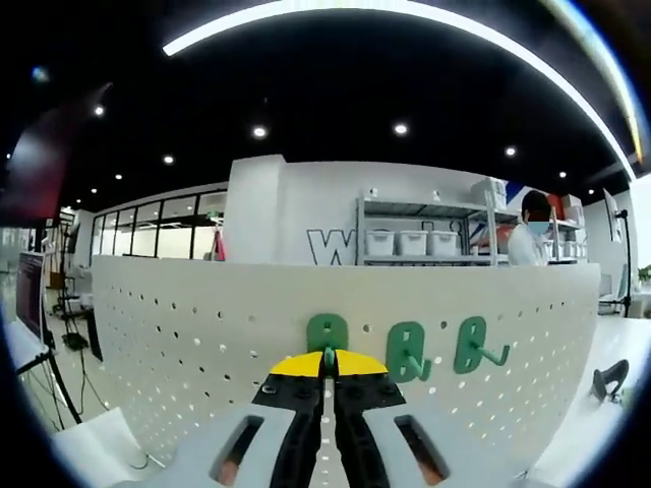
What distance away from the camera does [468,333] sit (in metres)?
0.120

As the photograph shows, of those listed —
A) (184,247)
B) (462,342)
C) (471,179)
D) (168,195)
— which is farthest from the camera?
(168,195)

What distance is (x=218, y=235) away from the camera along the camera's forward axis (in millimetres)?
2325

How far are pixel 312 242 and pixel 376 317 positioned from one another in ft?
8.219

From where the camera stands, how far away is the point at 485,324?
11.9 centimetres

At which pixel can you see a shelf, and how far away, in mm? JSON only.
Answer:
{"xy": [417, 258], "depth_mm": 1968}

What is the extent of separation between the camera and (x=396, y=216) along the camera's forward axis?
2461 mm

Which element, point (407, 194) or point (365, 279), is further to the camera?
point (407, 194)

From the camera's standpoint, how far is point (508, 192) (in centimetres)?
251.6

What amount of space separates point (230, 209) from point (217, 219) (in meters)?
0.837

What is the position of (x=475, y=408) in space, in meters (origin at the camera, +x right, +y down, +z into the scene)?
(0.124, 0.133, 0.112)

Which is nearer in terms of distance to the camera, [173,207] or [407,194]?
[407,194]

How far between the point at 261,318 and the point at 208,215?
144.27 inches

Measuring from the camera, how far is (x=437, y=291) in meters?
0.126

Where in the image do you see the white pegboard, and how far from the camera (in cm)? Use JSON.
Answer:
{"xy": [203, 325], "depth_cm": 13.8}

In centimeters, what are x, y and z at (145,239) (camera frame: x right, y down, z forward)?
(-395.2, -26.1, 341.5)

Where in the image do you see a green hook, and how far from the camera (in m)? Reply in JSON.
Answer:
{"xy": [328, 336], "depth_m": 0.128}

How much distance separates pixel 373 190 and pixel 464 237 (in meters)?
1.477

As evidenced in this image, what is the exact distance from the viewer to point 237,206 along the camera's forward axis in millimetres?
2496

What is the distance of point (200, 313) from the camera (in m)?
0.139
